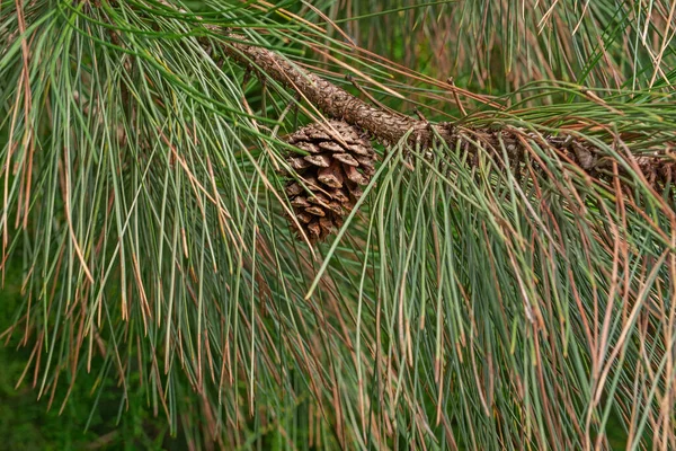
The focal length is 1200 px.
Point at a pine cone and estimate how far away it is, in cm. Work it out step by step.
Location: (328, 175)
Endpoints: (311, 240), (341, 122)
Size in pixels = sqrt((341 - 311)^2 + (240 - 122)^2) = 122 px
Real size: about 8.7 cm
Distance from the camera = focal length * real size / size in pixels = 1200 * 8.7 / 122 = 85.6 cm
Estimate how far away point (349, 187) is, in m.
0.866
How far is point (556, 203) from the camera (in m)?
0.759
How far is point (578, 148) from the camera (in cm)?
77.5
